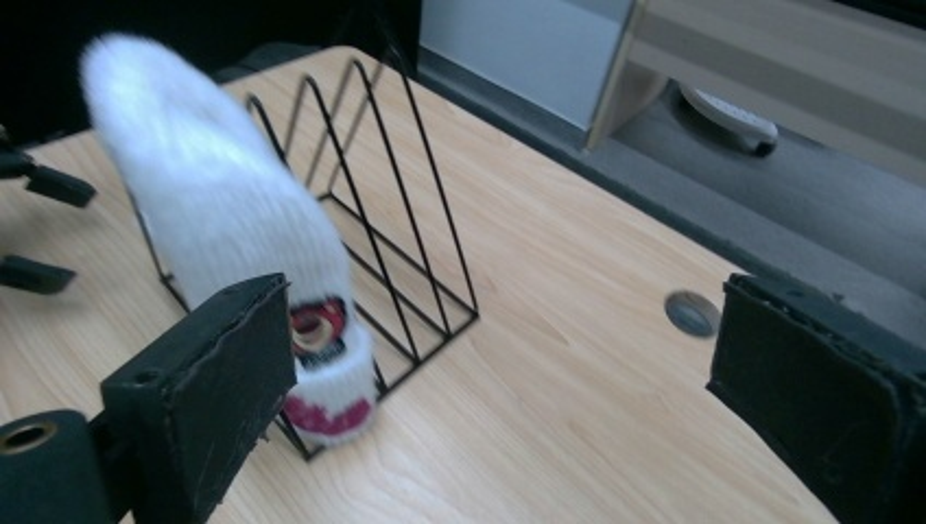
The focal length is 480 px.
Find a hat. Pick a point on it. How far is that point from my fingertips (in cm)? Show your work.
Where the fingertips would meet: pixel (499, 289), depth: about 11.2 cm
Hat: pixel (219, 206), depth: about 17.9 cm
Ahead = object depth - fingertip depth = 17.9 - 11.2 = 6.7 cm
Right of the fingertips: about -10.1 cm
Down from the fingertips: about -2.7 cm
Total distance = sqrt(ahead^2 + right^2 + down^2) = sqrt(6.7^2 + (-10.1)^2 + (-2.7)^2) = 12.4 cm
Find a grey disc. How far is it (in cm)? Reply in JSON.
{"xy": [691, 315], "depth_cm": 39.7}
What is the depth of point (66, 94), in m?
1.27
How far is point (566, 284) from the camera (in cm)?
40.3
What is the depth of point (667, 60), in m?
1.28
